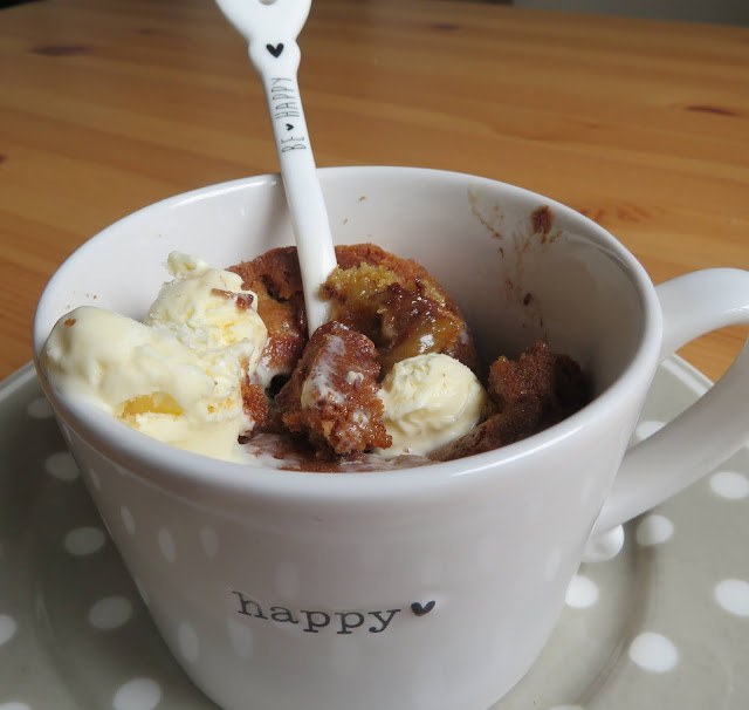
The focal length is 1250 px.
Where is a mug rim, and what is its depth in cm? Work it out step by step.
Position in the image: (342, 484)
Endpoints: (61, 414), (655, 343)
Size in the image = √((655 − 61)² + (414 − 343)²) = 598 px
Physical size ≈ 8.1 cm
Distance = focal length × physical size ÷ size in the image = 1250 × 8.1 ÷ 598 = 16.9 cm
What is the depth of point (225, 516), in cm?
16.9
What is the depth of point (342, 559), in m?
0.17
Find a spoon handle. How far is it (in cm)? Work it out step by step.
Position in the image: (296, 170)
Endpoints: (273, 43), (324, 320)
Size in the image = √((324 − 273)² + (320 − 43)²) = 282 px
Physical size ≈ 5.4 cm
Distance = focal length × physical size ÷ size in the image = 1250 × 5.4 ÷ 282 = 23.9 cm
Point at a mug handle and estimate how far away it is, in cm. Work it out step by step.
Position in the image: (706, 414)
Endpoints: (607, 557), (736, 271)
Size in the image = √((736 − 607)² + (557 − 271)²) = 314 px
Physical size ≈ 5.2 cm
Distance = focal length × physical size ÷ size in the image = 1250 × 5.2 ÷ 314 = 20.7 cm
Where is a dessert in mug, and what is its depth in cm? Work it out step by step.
Position in the image: (308, 384)
Endpoints: (46, 347), (584, 389)
Size in the image = √((584 − 46)² + (389 − 347)²) = 540 px
Physical size ≈ 9.3 cm
Distance = focal length × physical size ÷ size in the image = 1250 × 9.3 ÷ 540 = 21.5 cm
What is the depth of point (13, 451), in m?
0.25
